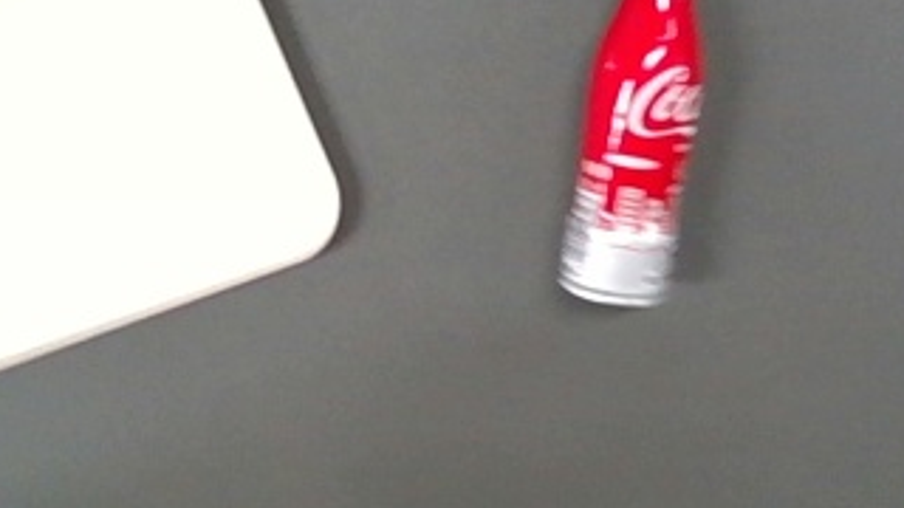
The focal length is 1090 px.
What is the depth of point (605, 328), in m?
0.57
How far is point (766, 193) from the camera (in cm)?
54.1
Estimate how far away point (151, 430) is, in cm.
60.6
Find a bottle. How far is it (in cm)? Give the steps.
Location: (645, 94)
Edge pixels: (588, 92), (700, 111)
Size in pixels = √((700 − 588)² + (111 − 92)²) = 114 px
Actual size ≈ 5.2 cm
Distance = focal length × actual size ÷ size in pixels = 1090 × 5.2 ÷ 114 = 49.7 cm
